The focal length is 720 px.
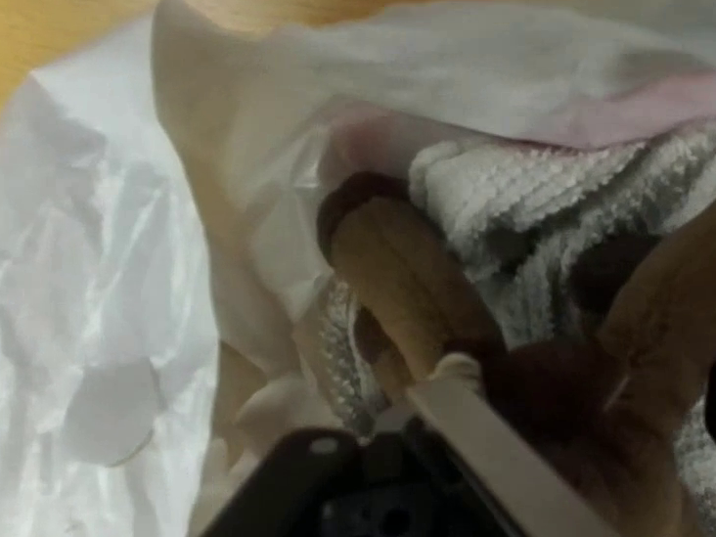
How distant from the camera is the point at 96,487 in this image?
6.28 inches

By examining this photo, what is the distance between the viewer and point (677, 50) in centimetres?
14.0

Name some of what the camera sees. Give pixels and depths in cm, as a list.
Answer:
- brown plush moose toy (609, 388): 13.0 cm

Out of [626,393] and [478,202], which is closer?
[626,393]

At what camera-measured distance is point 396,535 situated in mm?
114

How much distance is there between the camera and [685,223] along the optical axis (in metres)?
0.16

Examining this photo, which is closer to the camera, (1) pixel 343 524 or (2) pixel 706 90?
(1) pixel 343 524

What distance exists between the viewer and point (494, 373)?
13.6 centimetres

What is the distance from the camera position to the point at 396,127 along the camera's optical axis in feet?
0.57

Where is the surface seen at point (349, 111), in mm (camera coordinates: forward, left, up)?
(174, 2, 37)

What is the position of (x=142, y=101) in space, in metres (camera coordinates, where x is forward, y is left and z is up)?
(0.150, 0.042, 0.033)

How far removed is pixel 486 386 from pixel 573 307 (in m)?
0.05

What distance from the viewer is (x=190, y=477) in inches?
6.16

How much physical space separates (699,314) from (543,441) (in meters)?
0.04

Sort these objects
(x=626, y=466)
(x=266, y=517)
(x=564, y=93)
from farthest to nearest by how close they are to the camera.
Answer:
(x=564, y=93) > (x=626, y=466) > (x=266, y=517)

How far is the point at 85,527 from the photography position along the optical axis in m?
0.16

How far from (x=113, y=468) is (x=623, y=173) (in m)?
0.13

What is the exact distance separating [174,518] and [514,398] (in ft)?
0.26
